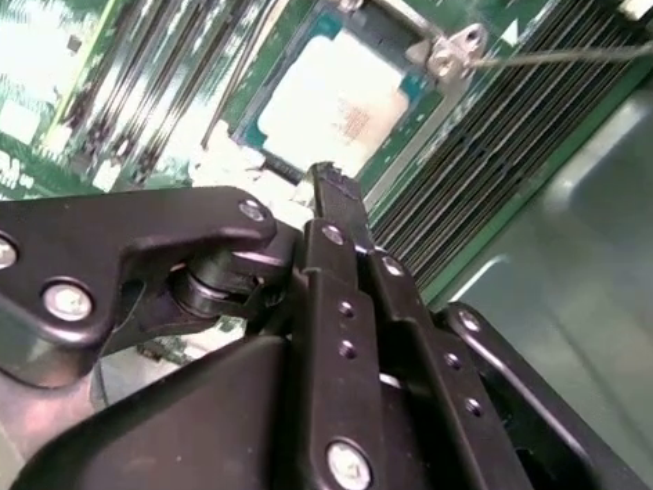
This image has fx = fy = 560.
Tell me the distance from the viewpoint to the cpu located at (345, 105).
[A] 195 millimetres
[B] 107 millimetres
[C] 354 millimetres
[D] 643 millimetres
[A]

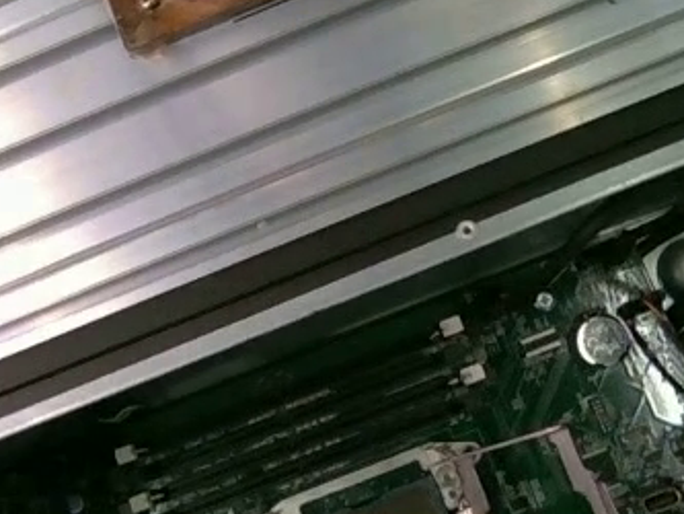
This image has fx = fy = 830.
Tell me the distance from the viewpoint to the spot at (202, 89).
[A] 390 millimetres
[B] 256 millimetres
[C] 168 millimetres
[A]

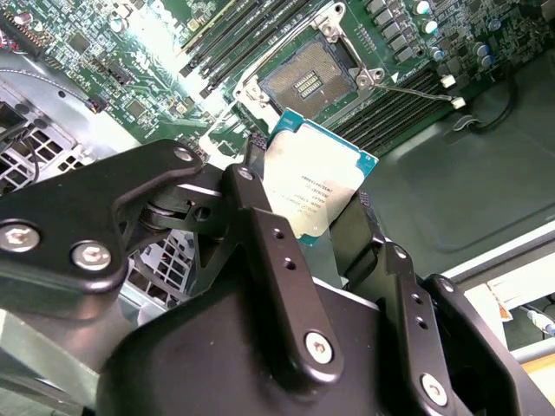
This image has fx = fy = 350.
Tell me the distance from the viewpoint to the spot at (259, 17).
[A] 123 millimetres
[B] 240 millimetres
[B]

